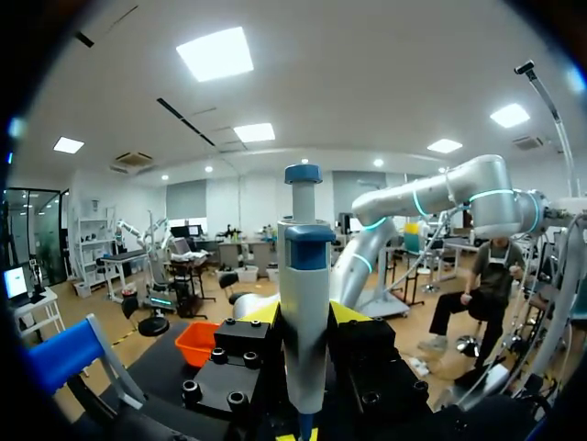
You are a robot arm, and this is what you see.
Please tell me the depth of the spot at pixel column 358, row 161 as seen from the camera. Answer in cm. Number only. 440.9
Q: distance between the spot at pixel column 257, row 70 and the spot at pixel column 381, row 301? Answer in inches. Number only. 117.5
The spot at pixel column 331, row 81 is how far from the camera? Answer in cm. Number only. 163.4
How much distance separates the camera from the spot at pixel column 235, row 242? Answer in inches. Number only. 154.3
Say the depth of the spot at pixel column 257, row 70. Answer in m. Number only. 1.384
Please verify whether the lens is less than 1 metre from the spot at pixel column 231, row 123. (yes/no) no
